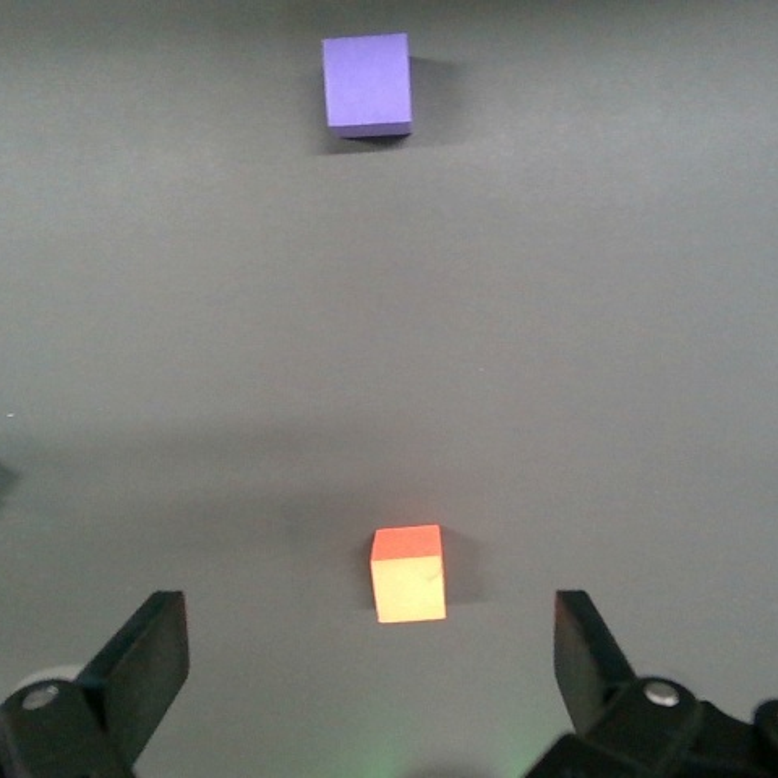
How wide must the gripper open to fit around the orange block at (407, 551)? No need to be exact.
0.06 metres

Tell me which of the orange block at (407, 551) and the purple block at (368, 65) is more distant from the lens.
the orange block

